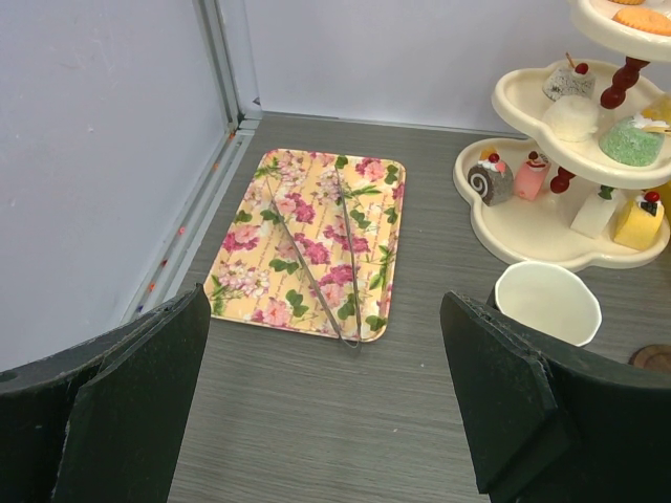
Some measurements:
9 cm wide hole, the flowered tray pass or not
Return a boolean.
false
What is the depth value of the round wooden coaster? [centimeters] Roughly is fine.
~42 cm
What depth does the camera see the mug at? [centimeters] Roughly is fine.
~37 cm
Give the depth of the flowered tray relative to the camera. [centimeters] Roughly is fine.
~48 cm
